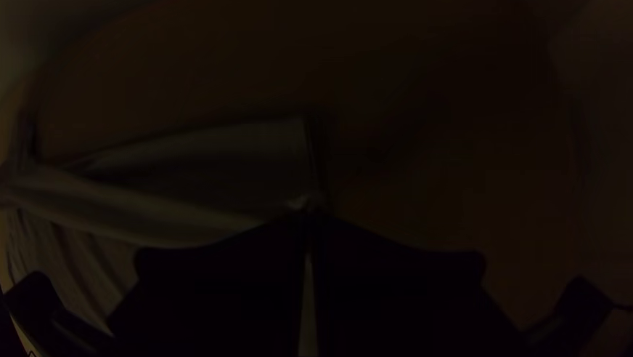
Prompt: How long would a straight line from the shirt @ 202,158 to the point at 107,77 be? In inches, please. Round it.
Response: Best guess: 7in.

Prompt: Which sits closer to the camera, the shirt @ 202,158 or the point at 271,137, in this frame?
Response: The shirt @ 202,158 is closest.

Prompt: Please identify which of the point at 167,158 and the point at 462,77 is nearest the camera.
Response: the point at 167,158

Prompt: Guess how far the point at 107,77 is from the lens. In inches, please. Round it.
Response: The camera is 7in from the point at 107,77.

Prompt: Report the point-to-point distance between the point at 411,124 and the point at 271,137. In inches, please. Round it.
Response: Close to 4in.

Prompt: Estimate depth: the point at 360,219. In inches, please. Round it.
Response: Estimated at 7in.

